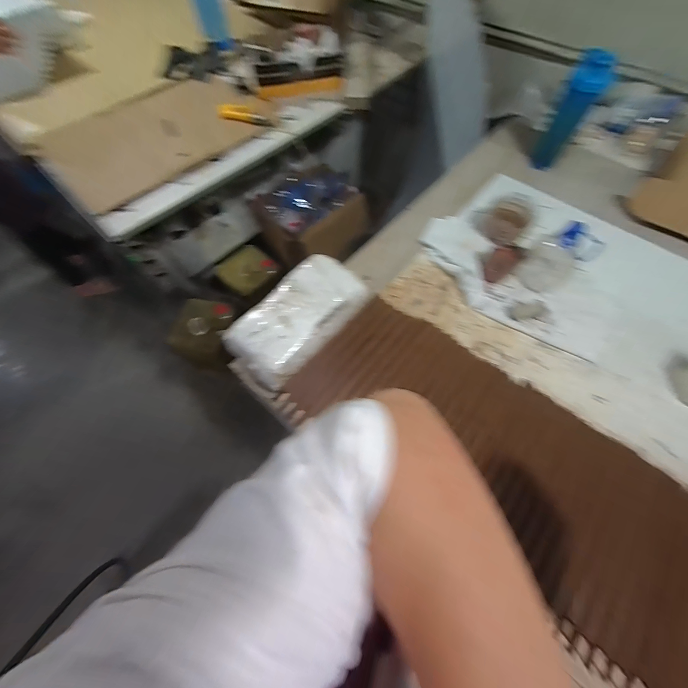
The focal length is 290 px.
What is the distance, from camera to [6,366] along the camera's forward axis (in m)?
1.77

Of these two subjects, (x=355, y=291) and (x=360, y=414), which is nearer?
(x=360, y=414)

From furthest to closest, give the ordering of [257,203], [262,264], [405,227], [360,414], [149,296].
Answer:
[149,296], [262,264], [257,203], [405,227], [360,414]

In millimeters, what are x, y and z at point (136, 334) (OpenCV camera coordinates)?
(-1312, -63, 1834)

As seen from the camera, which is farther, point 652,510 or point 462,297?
point 462,297

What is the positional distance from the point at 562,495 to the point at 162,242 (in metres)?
1.48

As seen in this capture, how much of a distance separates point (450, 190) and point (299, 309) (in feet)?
1.86

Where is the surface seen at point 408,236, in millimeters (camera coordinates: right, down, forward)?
(155, -259, 701)

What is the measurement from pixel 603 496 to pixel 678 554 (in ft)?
0.28

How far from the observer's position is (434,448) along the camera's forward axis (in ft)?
0.50

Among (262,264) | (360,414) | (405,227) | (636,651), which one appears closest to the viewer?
(360,414)

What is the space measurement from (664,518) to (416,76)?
5.391 feet

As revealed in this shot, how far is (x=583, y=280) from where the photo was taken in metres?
0.66

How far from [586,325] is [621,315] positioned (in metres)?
0.06

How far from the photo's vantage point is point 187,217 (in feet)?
3.88

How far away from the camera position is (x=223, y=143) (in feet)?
3.40

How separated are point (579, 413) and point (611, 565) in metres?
0.21

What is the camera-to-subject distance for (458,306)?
0.61 meters

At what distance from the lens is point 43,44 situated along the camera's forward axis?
107.7 cm

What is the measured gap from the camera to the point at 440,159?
1.40 meters

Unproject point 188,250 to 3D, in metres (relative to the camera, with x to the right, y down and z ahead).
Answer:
(-0.708, -0.428, 1.325)

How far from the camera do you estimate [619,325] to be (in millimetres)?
607
